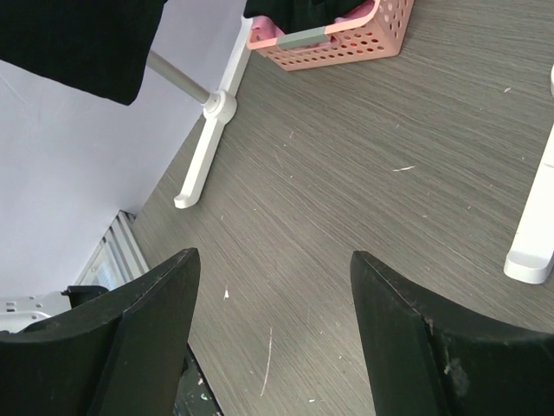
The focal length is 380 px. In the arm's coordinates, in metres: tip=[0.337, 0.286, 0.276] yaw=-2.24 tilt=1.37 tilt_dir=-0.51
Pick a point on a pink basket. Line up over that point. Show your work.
Pink basket: at (364, 38)
Spot straight below the gripper: (451, 330)
Error right in the image ≈ -0.018 m
Error up in the image ≈ 0.330 m
Image right, in the arm's axes = (cos(yaw), sin(yaw)) = (cos(-2.24), sin(-2.24)) = (-0.620, -0.784)
Image up, in the arm's axes = (-sin(yaw), cos(yaw)) = (0.784, -0.620)
Move = error right × image right + error up × image up = -0.018 × (-0.620, -0.784) + 0.330 × (0.784, -0.620) = (0.270, -0.190) m
Target = tip + move = (0.337, 0.286) + (0.270, -0.190) = (0.607, 0.096) m
Length of the move = √(0.270² + (-0.190)²) = 0.330 m
Already lined up (within 0.02 m)? 0.330 ≥ 0.02, so no
